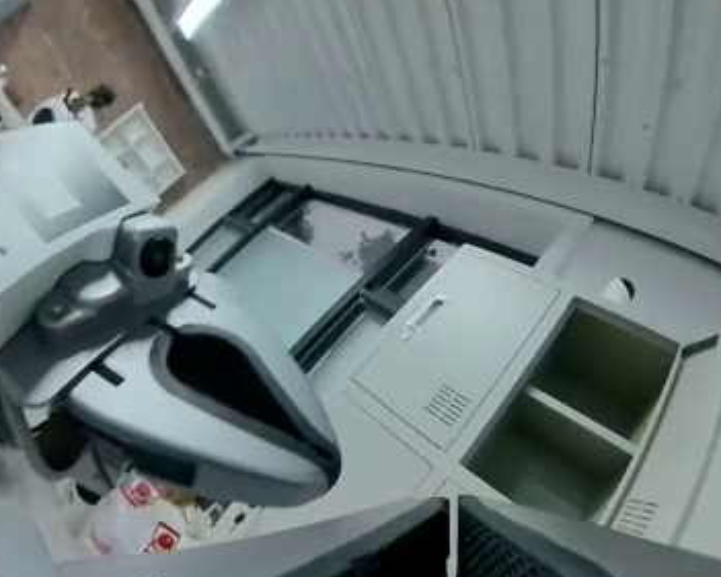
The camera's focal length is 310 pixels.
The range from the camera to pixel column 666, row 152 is 92.3 cm.
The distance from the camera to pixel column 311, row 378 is 185.7 cm.
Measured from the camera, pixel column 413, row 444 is 50.4 cm away.
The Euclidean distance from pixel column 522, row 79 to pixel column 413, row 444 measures 170.4 cm.
